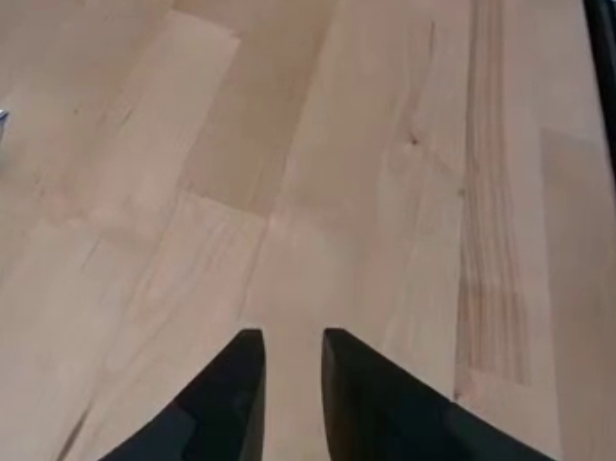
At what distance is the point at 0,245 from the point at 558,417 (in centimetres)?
24.4

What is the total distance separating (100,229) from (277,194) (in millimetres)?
87

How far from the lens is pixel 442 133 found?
0.344m

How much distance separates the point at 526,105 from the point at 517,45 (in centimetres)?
6.8

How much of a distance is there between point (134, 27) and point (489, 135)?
0.711 feet

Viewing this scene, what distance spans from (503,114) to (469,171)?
0.212ft

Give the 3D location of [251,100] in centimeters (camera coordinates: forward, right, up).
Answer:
(31.5, -3.2, 7.1)

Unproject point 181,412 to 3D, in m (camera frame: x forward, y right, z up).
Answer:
(0.069, -0.016, -0.023)

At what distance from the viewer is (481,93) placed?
14.95 inches

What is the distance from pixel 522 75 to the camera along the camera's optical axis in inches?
16.00

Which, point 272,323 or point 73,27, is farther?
point 73,27

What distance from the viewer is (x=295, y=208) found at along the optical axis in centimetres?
27.9

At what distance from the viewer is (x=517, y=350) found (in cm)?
26.8

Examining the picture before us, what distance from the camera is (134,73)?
30.2 centimetres

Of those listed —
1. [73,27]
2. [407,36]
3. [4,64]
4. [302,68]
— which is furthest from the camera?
[407,36]

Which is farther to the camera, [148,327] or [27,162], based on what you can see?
[27,162]

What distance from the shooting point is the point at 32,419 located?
0.614 ft

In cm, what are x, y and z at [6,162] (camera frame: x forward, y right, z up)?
(24.6, -13.6, 3.1)

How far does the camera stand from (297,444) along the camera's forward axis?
0.211 metres

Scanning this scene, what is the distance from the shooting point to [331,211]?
284 millimetres

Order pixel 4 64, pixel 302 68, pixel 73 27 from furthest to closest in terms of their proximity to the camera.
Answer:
1. pixel 302 68
2. pixel 73 27
3. pixel 4 64

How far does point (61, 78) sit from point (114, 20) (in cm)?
5.9

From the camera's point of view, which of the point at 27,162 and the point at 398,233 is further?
the point at 398,233
